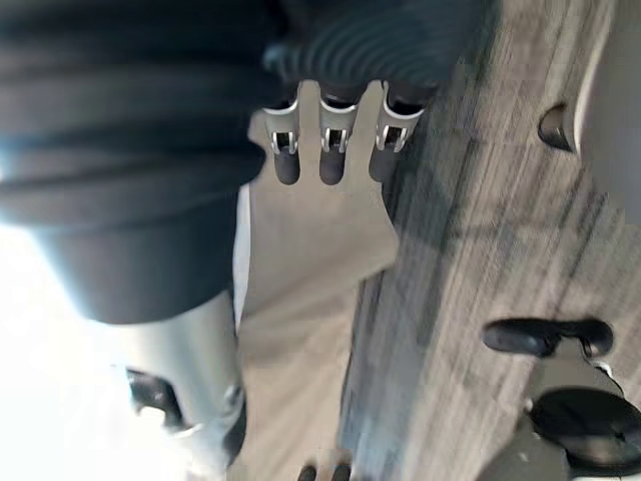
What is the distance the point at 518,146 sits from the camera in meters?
0.519

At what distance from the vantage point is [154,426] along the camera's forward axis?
0.084 meters

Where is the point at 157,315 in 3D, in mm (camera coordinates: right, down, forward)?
(-36, 14, 70)

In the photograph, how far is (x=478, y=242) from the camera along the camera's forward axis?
0.589 meters

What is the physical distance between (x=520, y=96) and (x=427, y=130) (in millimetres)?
152

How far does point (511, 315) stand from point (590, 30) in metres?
0.481

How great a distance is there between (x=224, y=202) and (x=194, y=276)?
18mm

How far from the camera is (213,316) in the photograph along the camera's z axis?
0.078 meters

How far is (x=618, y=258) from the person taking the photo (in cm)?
48.8

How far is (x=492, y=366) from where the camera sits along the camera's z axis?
639 mm

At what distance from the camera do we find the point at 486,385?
659mm

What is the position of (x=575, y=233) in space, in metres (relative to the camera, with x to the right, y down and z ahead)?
(0.446, -0.031, 0.510)

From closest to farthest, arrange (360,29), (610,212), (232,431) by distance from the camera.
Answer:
(360,29)
(232,431)
(610,212)

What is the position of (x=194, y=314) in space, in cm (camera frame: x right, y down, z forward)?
(-2.9, 1.5, 7.4)

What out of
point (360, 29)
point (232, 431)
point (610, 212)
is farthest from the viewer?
point (610, 212)

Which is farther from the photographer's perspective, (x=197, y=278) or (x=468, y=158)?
(x=468, y=158)

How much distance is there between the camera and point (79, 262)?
6.0cm

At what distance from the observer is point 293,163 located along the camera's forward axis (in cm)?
16.5

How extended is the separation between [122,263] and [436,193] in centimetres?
62.6

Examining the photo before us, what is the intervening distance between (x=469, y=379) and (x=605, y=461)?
21.71 inches

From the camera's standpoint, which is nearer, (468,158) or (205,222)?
(205,222)

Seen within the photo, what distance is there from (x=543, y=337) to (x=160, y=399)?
662 mm

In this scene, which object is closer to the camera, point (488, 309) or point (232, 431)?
point (232, 431)
